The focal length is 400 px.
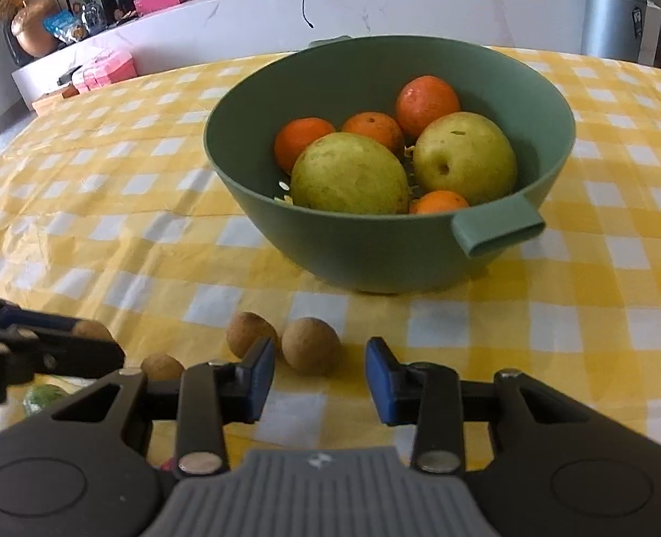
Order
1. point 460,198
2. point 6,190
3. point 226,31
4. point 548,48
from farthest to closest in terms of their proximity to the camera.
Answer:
point 226,31 → point 548,48 → point 6,190 → point 460,198

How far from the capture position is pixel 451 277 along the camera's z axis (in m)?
0.19

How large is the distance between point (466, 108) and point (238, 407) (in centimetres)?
25.0

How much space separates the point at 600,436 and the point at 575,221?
21.1 centimetres

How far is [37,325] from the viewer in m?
0.15

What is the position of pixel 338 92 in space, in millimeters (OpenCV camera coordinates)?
(6, -125, 271)

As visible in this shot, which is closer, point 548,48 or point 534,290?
point 534,290

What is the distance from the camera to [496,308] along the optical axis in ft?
0.64

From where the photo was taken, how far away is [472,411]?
0.280 feet

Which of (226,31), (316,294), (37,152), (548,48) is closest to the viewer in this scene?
(316,294)

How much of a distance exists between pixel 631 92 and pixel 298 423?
463 mm

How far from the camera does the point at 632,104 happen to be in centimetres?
31.0

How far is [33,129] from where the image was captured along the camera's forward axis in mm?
501

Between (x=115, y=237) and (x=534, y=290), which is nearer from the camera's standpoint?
(x=534, y=290)

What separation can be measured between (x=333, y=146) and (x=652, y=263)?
209 millimetres

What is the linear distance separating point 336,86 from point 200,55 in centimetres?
166.7

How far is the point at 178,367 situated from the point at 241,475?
14.1 cm

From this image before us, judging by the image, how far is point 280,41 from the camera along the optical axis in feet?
4.93

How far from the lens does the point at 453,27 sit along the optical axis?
1.35 meters

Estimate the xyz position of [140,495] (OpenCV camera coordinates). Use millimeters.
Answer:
(-27, 33, 47)

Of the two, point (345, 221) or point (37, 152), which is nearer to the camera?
point (345, 221)

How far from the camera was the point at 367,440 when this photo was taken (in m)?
0.16

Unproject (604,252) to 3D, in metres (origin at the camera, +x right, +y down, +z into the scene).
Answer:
(0.168, -0.008, 0.207)
